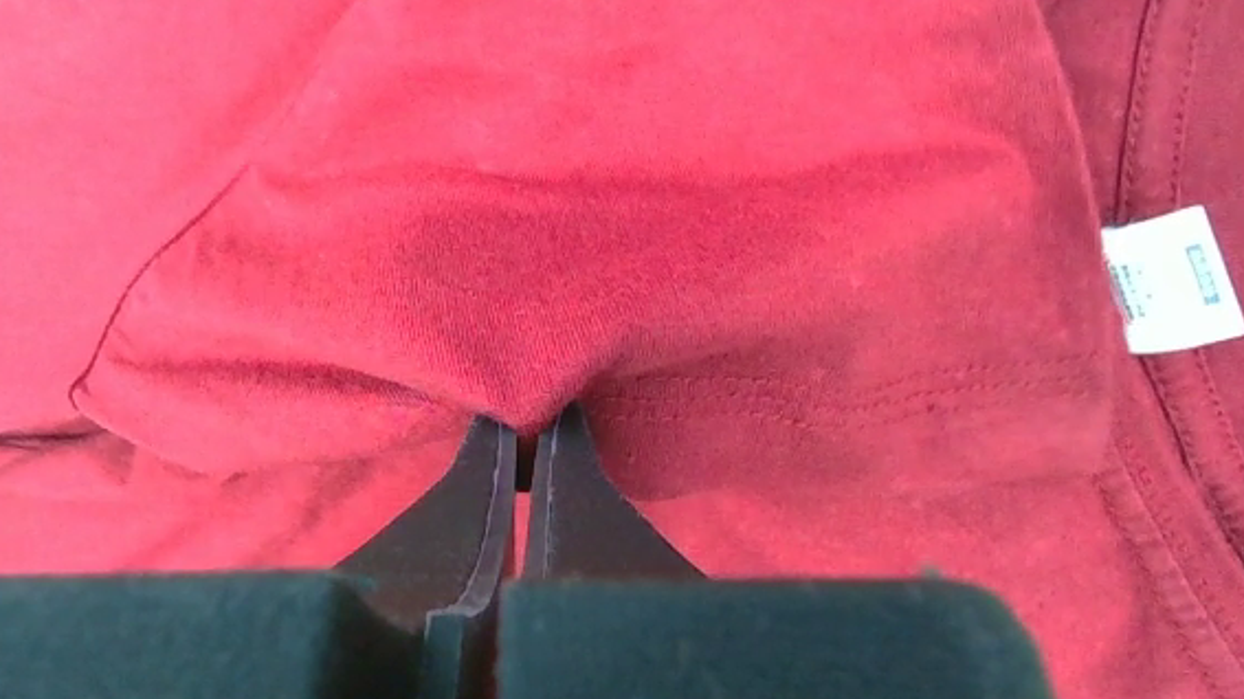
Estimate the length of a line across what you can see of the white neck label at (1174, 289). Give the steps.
Actual span ≈ 2.6 cm
Opposite edges: (1156, 218), (1190, 347)
Span in the image = √((1190 - 1156)² + (347 - 218)²) = 133 px
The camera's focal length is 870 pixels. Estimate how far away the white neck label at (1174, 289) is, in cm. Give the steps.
Distance from the camera = focal length × actual span / span in the image = 870 × 2.6 / 133 = 17.0 cm
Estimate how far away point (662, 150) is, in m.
0.16
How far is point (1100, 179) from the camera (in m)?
0.17
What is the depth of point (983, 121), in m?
0.15
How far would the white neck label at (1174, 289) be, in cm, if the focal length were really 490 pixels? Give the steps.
Distance from the camera = focal length × actual span / span in the image = 490 × 2.6 / 133 = 9.6 cm
